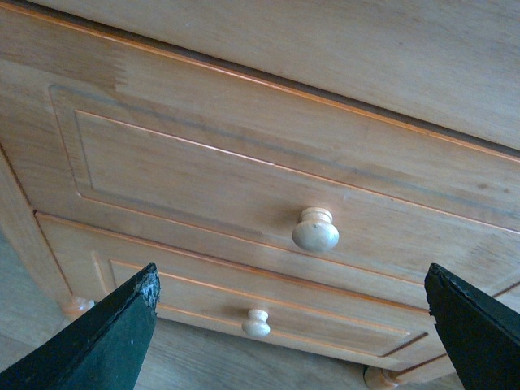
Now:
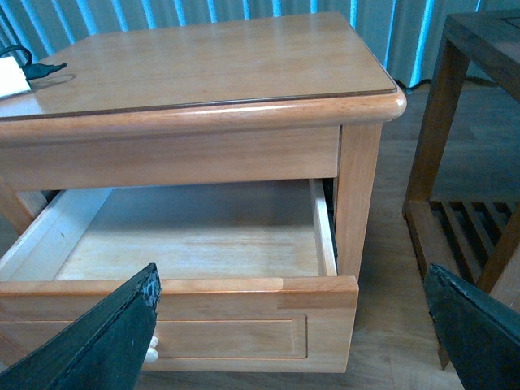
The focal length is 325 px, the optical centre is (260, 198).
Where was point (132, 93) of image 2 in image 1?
out of view
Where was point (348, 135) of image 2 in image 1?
out of view
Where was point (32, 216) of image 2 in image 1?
out of view
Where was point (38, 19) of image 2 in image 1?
out of view
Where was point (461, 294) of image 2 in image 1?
on the gripper
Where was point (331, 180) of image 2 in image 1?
out of view
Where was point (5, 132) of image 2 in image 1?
out of view
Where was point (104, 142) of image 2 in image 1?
out of view
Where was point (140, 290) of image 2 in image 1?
on the gripper
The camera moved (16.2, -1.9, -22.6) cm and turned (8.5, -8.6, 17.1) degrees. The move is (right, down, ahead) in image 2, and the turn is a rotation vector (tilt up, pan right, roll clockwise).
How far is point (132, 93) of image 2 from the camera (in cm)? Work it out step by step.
In image 1: out of view, so can't triangulate
Depth ≈ 32.6 cm
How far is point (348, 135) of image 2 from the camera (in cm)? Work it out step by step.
In image 1: out of view, so can't triangulate
Depth ≈ 30.2 cm
